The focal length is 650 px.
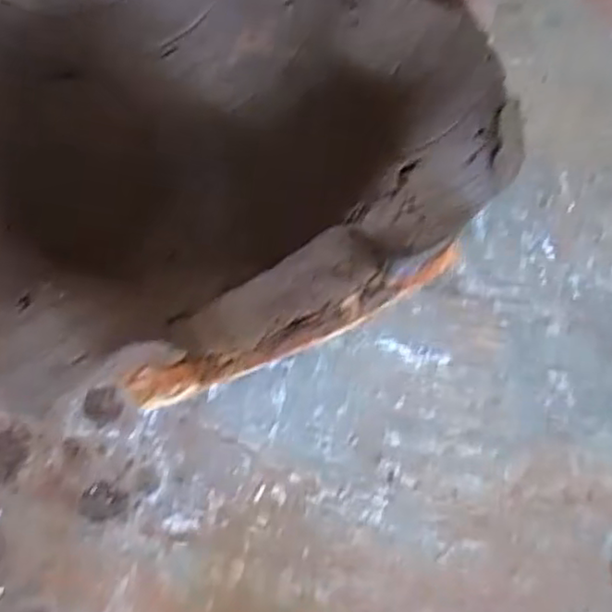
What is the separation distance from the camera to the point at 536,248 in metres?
0.538

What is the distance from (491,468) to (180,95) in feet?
1.202

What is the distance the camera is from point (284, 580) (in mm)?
474

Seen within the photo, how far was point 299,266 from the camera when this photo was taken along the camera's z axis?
0.389 m

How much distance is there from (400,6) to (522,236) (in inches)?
9.64

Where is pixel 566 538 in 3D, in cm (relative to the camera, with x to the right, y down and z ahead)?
(18.6, 16.7, 51.0)

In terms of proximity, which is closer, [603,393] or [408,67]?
[408,67]

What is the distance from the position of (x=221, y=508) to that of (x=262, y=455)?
0.158ft

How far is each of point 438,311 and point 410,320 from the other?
0.077 feet

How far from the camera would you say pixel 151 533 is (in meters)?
0.462

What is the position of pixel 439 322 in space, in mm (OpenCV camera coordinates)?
(100, 11, 517)

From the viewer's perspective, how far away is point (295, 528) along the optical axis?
1.579ft

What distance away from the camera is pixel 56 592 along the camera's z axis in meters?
0.446

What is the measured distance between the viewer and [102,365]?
0.311m

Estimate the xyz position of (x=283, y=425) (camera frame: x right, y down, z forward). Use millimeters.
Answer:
(-19, 88, 490)

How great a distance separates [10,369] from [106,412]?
0.179 metres

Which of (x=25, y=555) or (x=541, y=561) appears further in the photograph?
(x=541, y=561)

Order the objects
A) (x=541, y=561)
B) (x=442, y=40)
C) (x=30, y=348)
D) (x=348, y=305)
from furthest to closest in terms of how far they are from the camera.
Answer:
(x=541, y=561), (x=348, y=305), (x=442, y=40), (x=30, y=348)

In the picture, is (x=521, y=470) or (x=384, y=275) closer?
(x=384, y=275)

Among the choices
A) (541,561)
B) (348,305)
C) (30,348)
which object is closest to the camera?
(30,348)

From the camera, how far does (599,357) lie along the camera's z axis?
1.739 feet

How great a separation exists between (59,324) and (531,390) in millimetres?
365

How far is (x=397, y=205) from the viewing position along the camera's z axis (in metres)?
0.353
